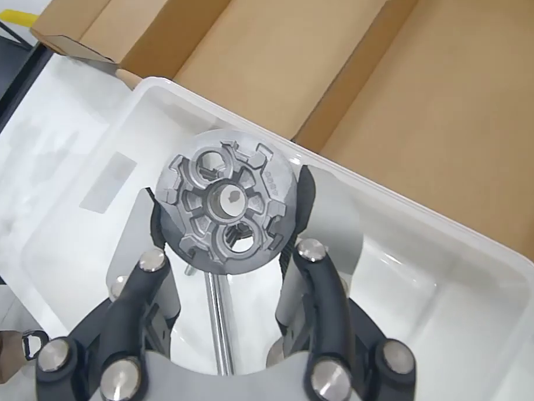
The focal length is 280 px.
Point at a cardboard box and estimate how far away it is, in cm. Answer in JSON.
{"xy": [435, 42], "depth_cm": 27.1}
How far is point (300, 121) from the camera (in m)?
0.290
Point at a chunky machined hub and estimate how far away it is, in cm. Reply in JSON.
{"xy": [227, 194], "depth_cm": 11.2}
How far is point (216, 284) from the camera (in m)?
0.262
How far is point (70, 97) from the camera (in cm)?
42.7
